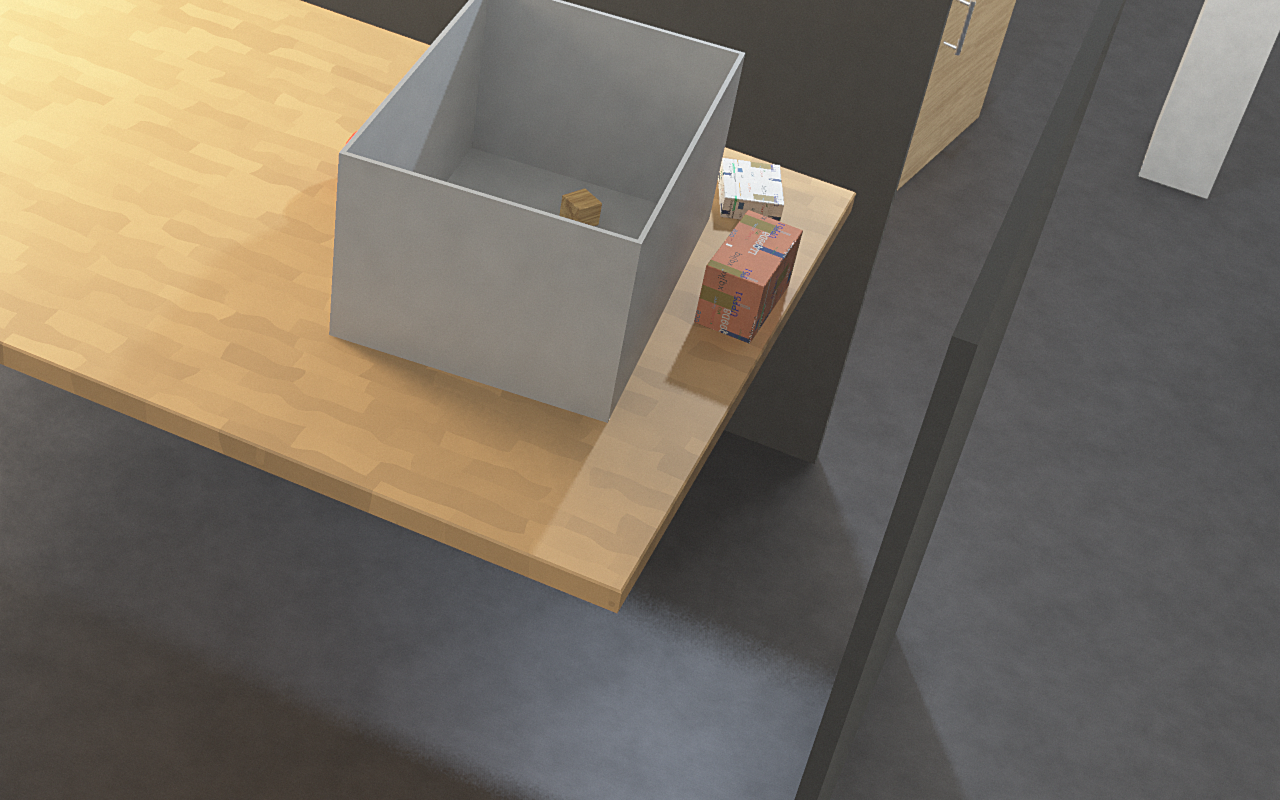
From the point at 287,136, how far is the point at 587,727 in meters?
0.863

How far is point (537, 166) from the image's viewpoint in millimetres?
2106

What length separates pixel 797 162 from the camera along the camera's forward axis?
253.7cm

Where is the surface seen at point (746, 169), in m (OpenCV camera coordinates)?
(0.127, -0.274, 2.126)

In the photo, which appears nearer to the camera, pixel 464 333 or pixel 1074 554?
pixel 464 333

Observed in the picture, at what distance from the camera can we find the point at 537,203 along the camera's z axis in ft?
6.727

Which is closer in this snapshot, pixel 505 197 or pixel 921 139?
pixel 505 197

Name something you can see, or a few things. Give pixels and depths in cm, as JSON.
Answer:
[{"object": "cube", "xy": [581, 207], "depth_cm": 200.1}]

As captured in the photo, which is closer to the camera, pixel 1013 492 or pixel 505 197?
pixel 505 197

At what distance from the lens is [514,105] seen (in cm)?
206.5

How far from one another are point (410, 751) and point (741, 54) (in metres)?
0.983

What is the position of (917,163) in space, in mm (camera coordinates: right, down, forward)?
(547, -466, 3526)

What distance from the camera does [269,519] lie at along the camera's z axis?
8.412 feet

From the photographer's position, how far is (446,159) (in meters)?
2.027

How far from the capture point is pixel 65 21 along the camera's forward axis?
2.197 m

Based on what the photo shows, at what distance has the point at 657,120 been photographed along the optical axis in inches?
79.60

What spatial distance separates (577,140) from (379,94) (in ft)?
0.917

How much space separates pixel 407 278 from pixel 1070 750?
1.246 metres
